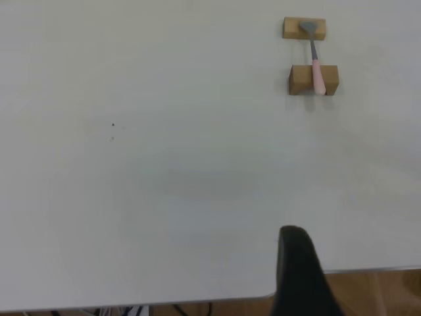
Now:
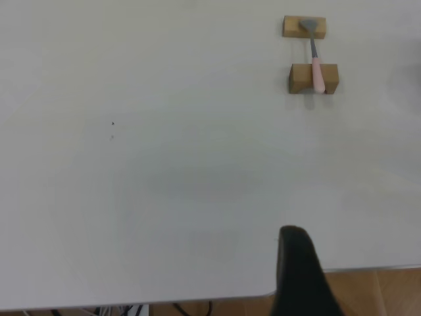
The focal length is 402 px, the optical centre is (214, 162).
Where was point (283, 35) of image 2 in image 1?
[282, 36]
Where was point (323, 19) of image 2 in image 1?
[323, 21]
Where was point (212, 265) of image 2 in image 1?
[213, 266]
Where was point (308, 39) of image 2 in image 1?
[308, 41]
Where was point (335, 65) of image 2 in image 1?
[335, 66]
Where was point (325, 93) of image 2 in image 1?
[325, 94]
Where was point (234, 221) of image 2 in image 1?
[234, 222]
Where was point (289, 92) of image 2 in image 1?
[289, 93]
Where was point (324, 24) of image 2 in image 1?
[324, 26]
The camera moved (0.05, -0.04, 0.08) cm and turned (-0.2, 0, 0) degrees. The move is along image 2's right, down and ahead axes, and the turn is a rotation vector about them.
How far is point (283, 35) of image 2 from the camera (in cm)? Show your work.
Match in image 1: (282, 36)
Lens distortion: small
With the camera's turn undone = (282, 36) rotated by (0.2, 0, 0) degrees = (282, 34)
Shift in x = 282 - 283 = -1 px, too small to triangulate
Depth ≈ 60.8 cm
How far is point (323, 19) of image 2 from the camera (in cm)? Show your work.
Match in image 1: (323, 21)
Lens distortion: small
With the camera's turn undone = (323, 21) rotated by (0.2, 0, 0) degrees = (323, 19)
Shift in x = 323 - 323 = 0 px, too small to triangulate
Depth ≈ 60.9 cm
